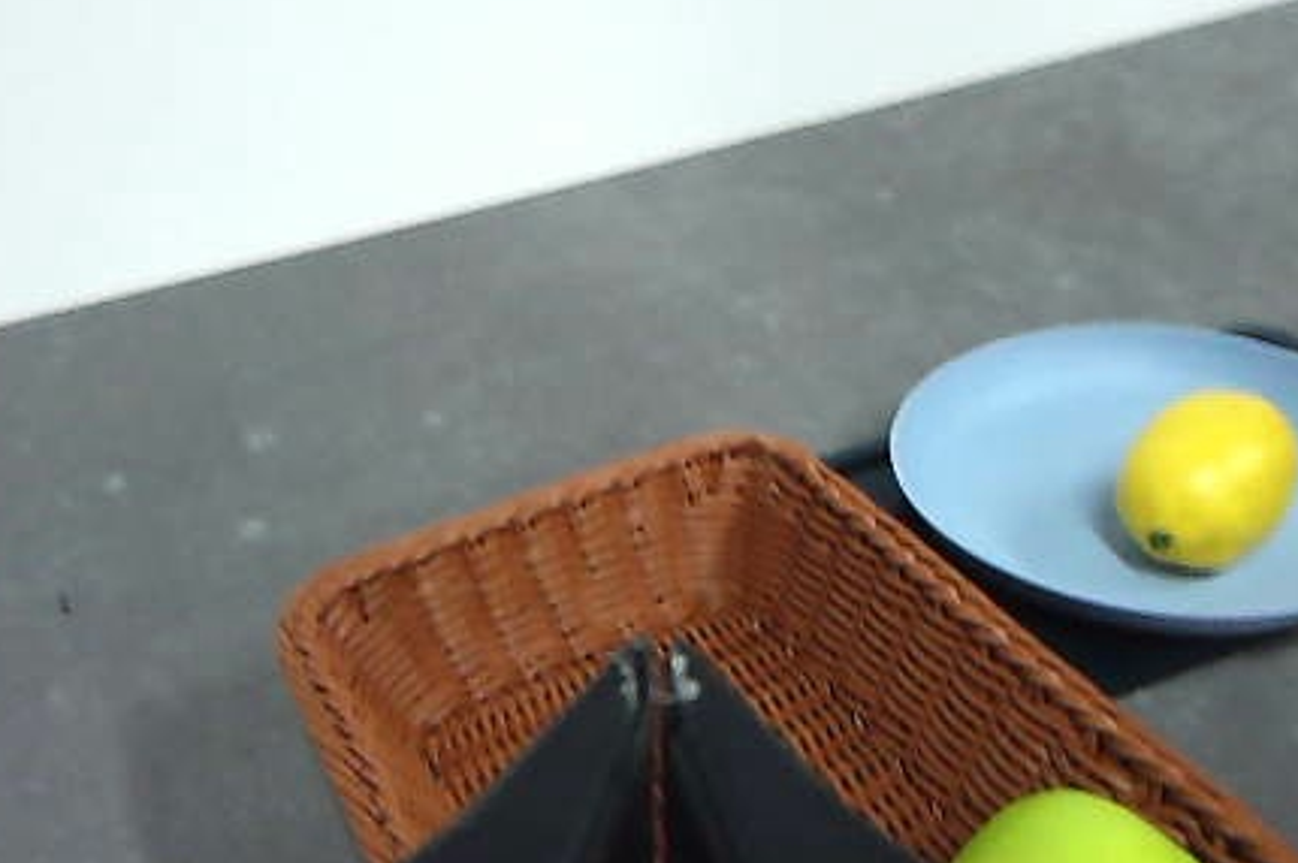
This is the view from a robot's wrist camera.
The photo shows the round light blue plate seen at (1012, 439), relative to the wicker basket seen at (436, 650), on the right.
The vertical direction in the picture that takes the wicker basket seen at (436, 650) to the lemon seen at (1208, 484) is up.
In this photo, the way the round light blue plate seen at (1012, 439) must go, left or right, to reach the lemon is right.
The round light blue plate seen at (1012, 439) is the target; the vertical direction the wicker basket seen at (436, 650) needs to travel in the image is up.
